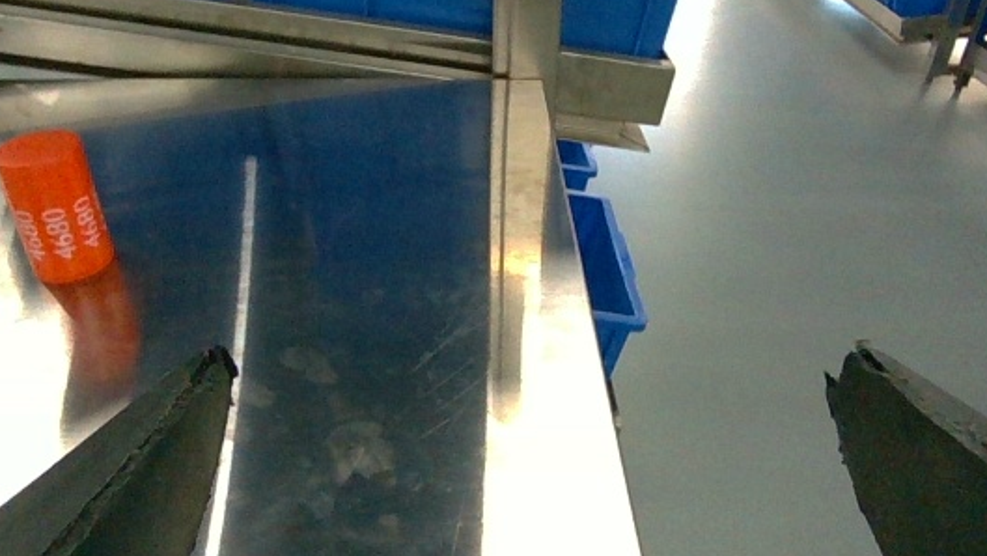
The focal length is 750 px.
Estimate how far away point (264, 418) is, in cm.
36.8
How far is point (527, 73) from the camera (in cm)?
74.3
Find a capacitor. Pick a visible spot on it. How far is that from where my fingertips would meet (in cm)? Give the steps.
Where the fingertips would meet: pixel (525, 371), depth ≈ 10.1 cm
Capacitor: pixel (51, 209), depth ≈ 43.0 cm
Forward = object depth - fingertip depth = 43.0 - 10.1 = 32.9 cm
Right of the fingertips ≈ -24.3 cm
Down from the fingertips ≈ -1.8 cm
Straight-line distance = √(forward² + right² + down²) = √(32.9² + (-24.3)² + (-1.8)²) = 40.9 cm
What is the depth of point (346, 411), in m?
0.372
